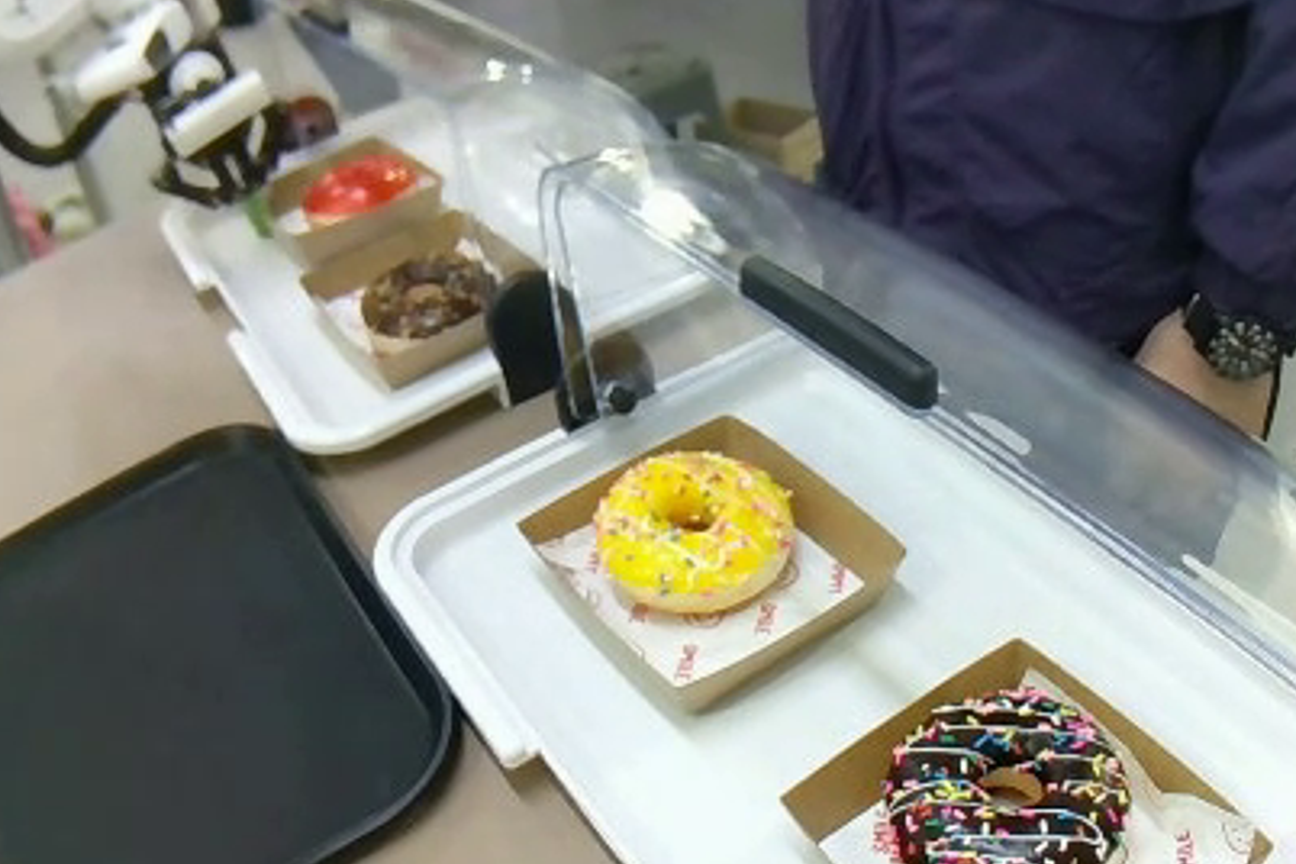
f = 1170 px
I'd like to know the width of the yellow donut @ 691,530.
=> 8.6 centimetres
How far is the yellow donut @ 691,530 from where the picture was taken?
=> 53.3 centimetres
How long would a straight line from the yellow donut @ 691,530 to the black tray @ 182,701 be?
=> 26.4 centimetres
